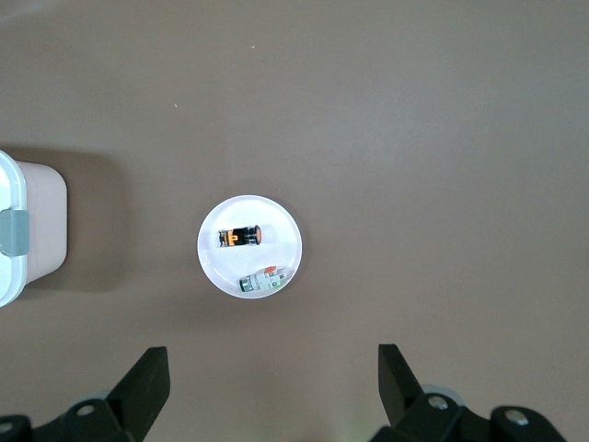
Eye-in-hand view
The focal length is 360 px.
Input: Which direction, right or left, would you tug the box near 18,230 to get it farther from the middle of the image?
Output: Left
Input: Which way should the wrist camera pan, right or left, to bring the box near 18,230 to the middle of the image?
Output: Left
